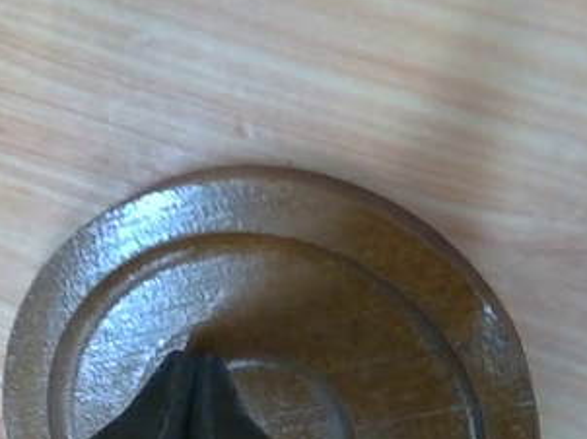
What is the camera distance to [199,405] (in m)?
0.11

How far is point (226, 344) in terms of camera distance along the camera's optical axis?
145mm

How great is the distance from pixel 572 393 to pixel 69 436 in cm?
10.2

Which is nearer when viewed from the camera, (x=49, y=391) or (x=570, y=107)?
(x=570, y=107)

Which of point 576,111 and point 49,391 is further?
point 49,391

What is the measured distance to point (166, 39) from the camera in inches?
5.55

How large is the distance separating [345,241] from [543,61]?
0.146 feet

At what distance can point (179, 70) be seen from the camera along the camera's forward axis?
142 mm

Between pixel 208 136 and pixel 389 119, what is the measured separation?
34 millimetres

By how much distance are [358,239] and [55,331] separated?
6.5 cm

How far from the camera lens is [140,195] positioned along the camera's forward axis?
145 millimetres

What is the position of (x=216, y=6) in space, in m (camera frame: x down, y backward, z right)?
(-0.038, -0.138, -0.014)

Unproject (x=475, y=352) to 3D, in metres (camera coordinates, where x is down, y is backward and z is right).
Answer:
(0.024, -0.138, 0.033)

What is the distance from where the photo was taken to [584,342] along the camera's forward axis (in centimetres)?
14.1

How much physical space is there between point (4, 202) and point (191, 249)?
0.04 meters

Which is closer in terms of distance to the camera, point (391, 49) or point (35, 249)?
point (391, 49)

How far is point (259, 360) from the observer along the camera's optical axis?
0.14m

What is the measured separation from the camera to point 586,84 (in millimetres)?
131

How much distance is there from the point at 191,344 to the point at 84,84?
5.5cm

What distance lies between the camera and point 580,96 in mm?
131

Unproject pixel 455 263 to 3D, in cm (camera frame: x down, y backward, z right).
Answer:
(0.8, -13.8, 2.9)
